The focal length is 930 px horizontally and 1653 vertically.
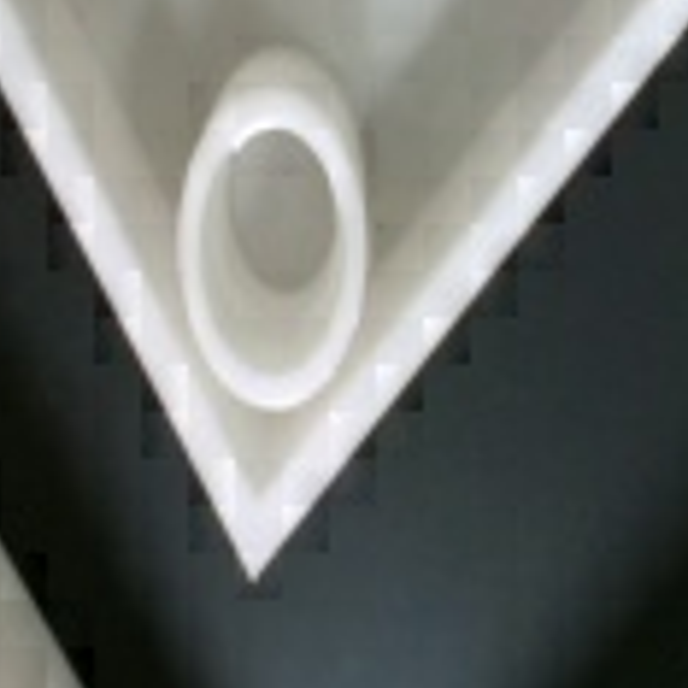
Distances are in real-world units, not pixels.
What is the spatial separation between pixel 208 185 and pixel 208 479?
2.9 cm

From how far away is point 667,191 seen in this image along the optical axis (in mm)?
185

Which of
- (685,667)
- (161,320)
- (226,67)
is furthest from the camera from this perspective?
(685,667)

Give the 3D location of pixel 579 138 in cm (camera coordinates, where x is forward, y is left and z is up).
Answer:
(15.4, -3.9, 1.9)

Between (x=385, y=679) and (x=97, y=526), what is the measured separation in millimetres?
64

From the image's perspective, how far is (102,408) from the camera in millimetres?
193

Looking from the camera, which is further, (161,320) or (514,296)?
(514,296)

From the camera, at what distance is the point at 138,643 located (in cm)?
20.2

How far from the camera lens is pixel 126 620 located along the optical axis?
20.1cm

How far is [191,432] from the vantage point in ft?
0.53

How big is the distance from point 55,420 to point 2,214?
2.6 cm

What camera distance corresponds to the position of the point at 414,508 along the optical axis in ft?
0.64

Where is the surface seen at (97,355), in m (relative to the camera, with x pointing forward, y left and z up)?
(0.191, 0.050, -0.001)

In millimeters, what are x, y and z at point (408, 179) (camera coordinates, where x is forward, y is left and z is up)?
(183, -13, 18)

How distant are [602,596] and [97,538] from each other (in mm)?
108

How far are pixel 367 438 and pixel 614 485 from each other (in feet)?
0.17

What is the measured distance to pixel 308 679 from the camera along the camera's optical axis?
0.667 feet

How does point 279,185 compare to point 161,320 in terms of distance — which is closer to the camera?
point 161,320

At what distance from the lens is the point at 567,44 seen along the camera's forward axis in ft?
0.57

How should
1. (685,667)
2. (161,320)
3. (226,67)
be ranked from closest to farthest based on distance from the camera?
(161,320), (226,67), (685,667)

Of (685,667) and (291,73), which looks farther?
(685,667)

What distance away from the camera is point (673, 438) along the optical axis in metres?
0.19

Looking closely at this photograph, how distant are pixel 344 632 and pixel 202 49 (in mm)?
76
